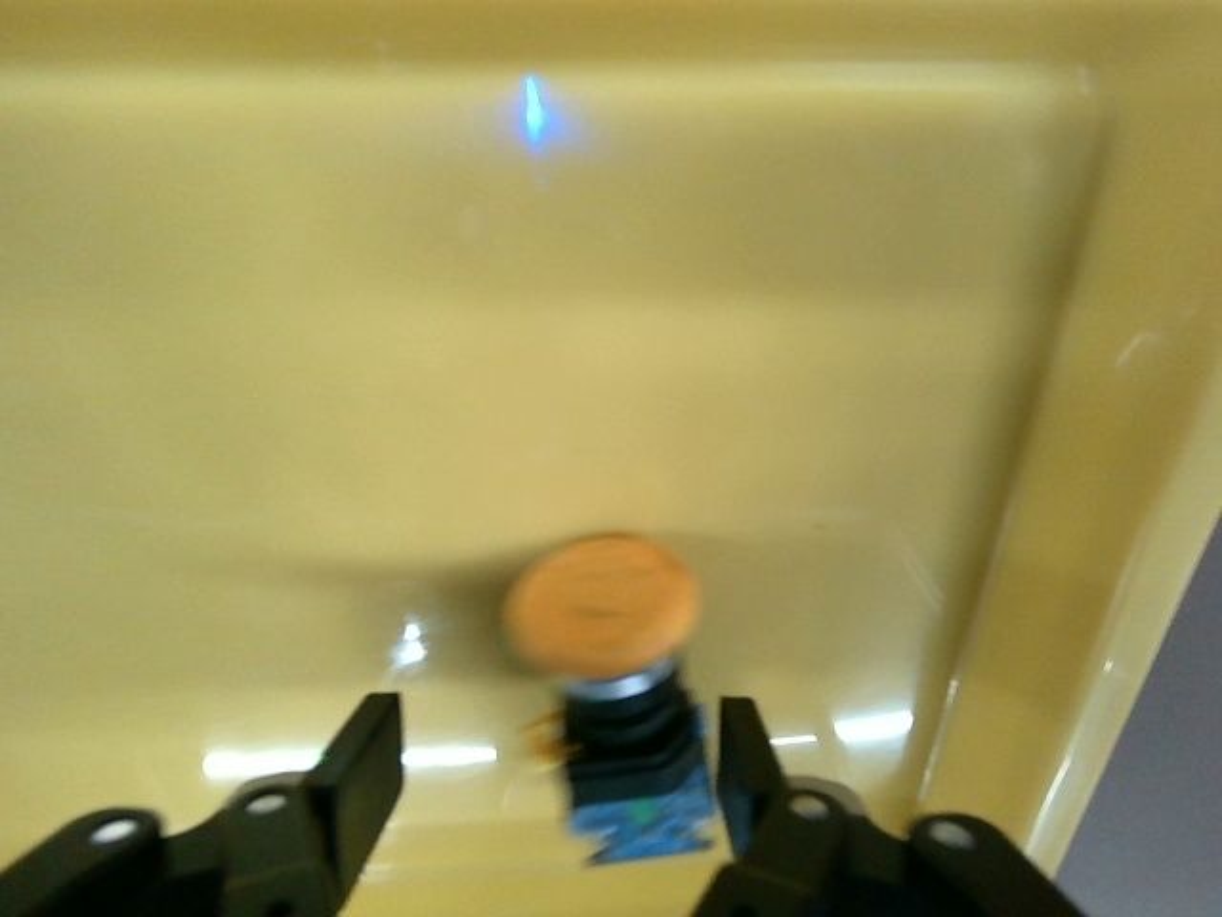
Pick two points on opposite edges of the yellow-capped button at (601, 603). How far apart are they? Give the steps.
Real size ≈ 3.2 cm
Opposite edges: (601, 535), (601, 679)
Size in the image = 679 - 535 = 144 px
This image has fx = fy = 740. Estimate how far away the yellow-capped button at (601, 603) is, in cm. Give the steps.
Depth = focal length * real size / size in the image = 740 * 3.2 / 144 = 16.4 cm
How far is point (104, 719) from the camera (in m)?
0.186
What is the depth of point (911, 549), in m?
0.177
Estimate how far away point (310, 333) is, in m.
0.144
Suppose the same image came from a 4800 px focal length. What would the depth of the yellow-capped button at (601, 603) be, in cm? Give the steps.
Depth = focal length * real size / size in the image = 4800 * 3.2 / 144 = 106.7 cm
